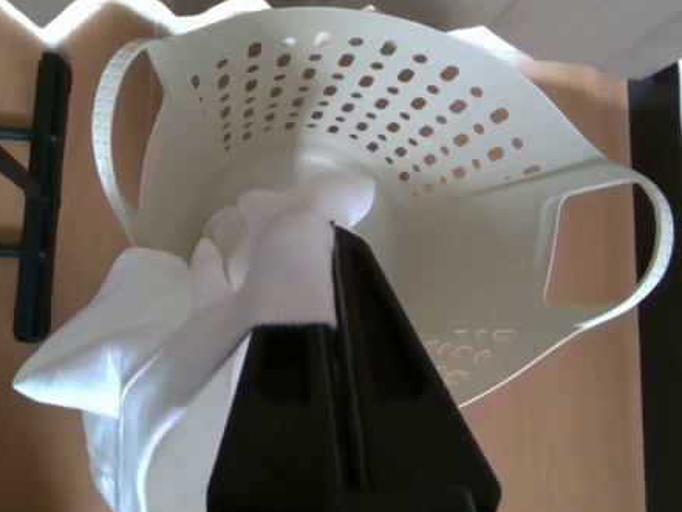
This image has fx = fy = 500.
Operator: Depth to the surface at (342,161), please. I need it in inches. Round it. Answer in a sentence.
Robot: Seen from the camera, the surface at (342,161) lies at a depth of 29 inches.
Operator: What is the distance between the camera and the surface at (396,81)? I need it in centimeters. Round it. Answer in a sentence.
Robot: The depth of the surface at (396,81) is 58 centimeters.
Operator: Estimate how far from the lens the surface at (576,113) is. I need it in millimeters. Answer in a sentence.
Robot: The z-distance from the camera to the surface at (576,113) is 929 millimeters.
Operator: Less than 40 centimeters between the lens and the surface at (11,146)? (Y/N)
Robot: N
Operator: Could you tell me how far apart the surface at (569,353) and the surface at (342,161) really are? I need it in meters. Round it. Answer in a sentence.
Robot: The actual distance between the surface at (569,353) and the surface at (342,161) is close to 0.48 meters.
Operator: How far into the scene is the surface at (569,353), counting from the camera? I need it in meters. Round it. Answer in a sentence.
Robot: The range from the camera to the surface at (569,353) is 0.85 meters.
